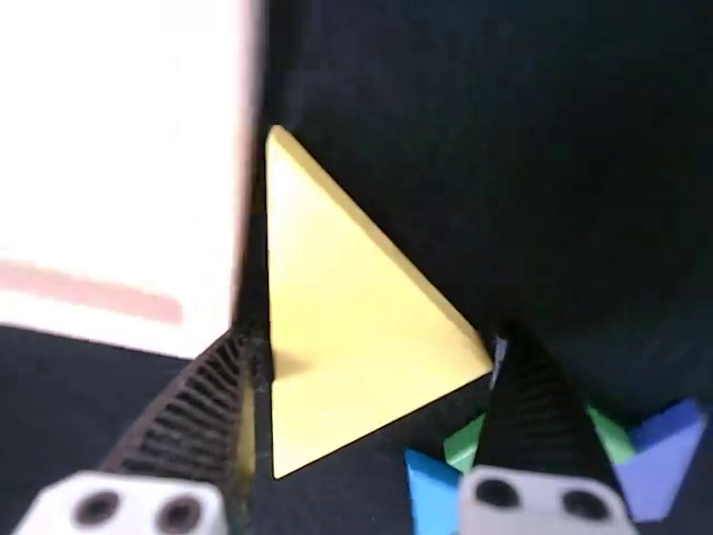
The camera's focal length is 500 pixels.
(1) How far apart, point to point, are pixel (140, 327) and the yellow triangle at (333, 334)? No need to be exact. Answer in a sentence.
Solution: It's about 5 cm.
(2) How far apart, point to point, are pixel (260, 122) and pixel (676, 414)? No need to be exact. Answer in a sentence.
Solution: It's about 13 cm.
(3) How far apart, point to point, are pixel (539, 208) and pixel (412, 57)? No need to be exact. Answer in a sentence.
Solution: It's about 4 cm.
(4) How far apart, point to point, are pixel (498, 293) and pixel (212, 309)? No need to be exact. Answer in a sentence.
Solution: It's about 7 cm.
(5) Please tell me whether the yellow triangle at (333, 334) or pixel (260, 122) is farther from the camera. Tell me briefly.
Solution: Probably the yellow triangle at (333, 334).
(6) Range to pixel (140, 327)? No need to be exact. Tell me briefly.
Solution: Looks like 12 cm.
(7) So how far away from us is pixel (212, 309) in this picture? No need to be exact. Tell me briefly.
Solution: Maybe 12 cm.
